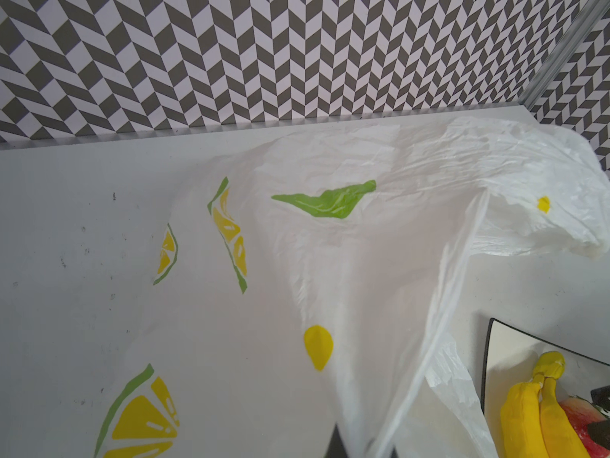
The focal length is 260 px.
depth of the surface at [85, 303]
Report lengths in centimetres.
Depth: 31.7 cm.
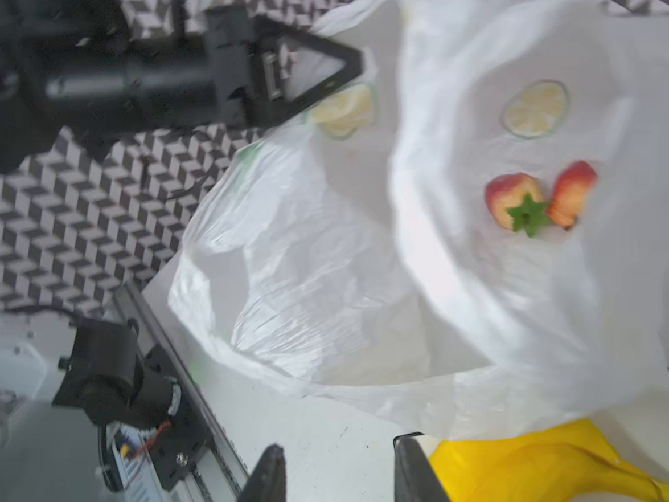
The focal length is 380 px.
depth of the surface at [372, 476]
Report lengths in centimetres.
Depth: 33.0 cm.
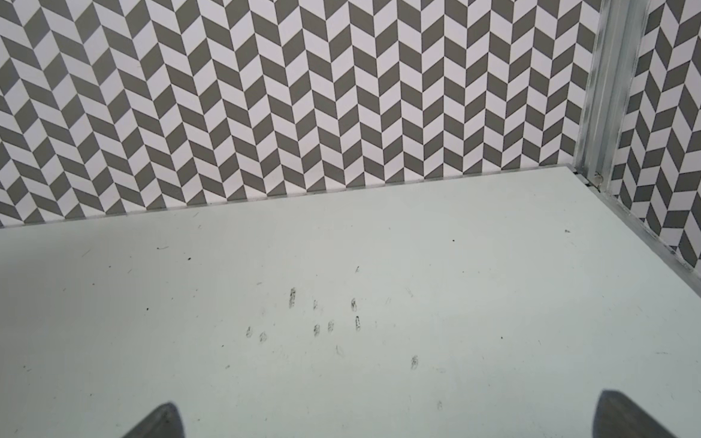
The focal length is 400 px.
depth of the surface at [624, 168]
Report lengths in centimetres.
Depth: 45.6 cm.
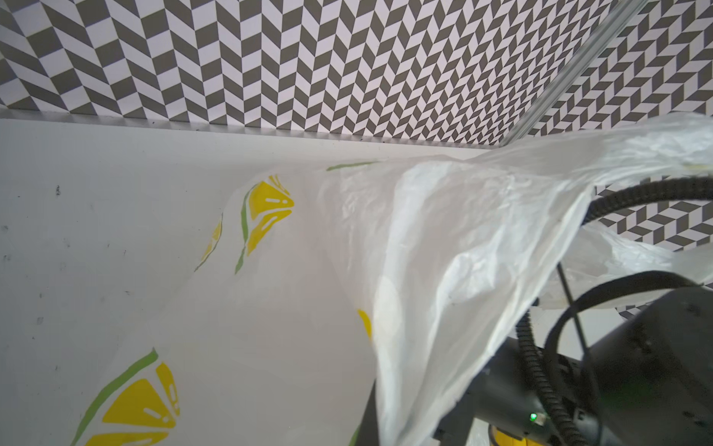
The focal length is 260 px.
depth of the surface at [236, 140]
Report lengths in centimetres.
Depth: 41.4 cm.
